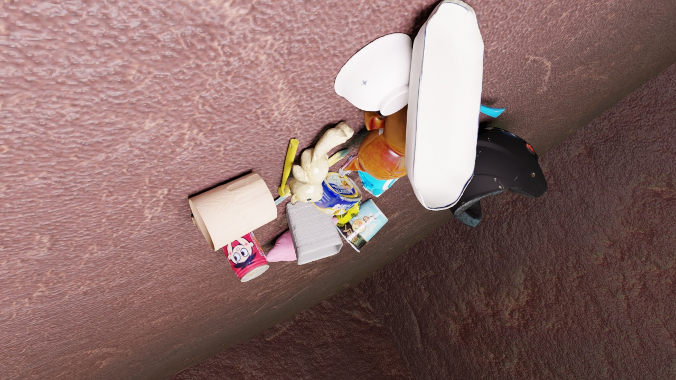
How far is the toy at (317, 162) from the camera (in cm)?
76.5
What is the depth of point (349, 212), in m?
1.197
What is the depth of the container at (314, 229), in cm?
98.1
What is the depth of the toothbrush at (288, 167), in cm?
78.7
